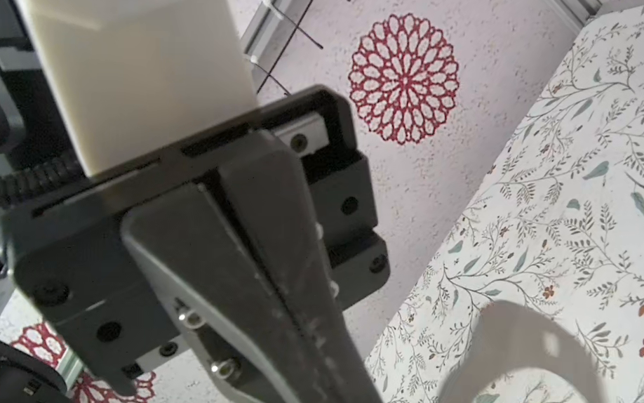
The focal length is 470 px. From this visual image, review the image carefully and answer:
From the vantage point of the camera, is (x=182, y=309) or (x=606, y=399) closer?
(x=182, y=309)

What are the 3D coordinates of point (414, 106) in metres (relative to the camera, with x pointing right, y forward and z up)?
(0.146, 0.728, 0.132)

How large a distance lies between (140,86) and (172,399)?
2.433 ft

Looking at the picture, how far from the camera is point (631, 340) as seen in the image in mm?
321

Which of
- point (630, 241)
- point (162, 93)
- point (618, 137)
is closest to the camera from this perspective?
point (162, 93)

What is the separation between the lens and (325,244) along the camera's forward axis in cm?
16.4

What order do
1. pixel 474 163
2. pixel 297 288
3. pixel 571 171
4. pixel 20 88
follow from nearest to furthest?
1. pixel 297 288
2. pixel 20 88
3. pixel 571 171
4. pixel 474 163

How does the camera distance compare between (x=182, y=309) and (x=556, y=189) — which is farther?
(x=556, y=189)

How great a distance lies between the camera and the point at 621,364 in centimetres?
31.8

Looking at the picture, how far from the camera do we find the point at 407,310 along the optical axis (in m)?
0.67

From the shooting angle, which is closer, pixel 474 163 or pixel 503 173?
pixel 503 173

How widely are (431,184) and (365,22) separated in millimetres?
241

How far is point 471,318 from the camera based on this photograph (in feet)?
1.71

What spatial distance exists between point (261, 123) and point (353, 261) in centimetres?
5.2

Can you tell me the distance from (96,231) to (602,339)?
1.222 feet

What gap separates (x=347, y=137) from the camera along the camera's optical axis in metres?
0.16

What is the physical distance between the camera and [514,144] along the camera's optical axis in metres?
0.66

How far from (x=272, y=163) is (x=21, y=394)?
14.68 inches

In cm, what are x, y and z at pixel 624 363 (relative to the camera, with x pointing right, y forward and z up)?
(23.0, 31.6, -11.4)

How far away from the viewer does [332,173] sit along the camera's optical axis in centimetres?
15.6

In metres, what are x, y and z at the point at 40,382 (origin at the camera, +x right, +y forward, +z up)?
(-0.221, 0.399, -0.139)

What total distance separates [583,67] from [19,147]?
0.63 metres

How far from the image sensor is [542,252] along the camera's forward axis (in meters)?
0.47
